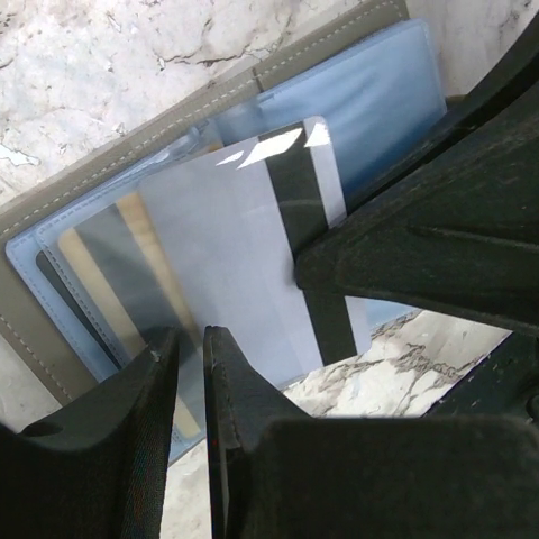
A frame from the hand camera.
Question: Measure how far the small grey-taupe bifold card holder at column 354, row 78 is from the gripper's fingertips. In cm, please.
Answer: 9.2cm

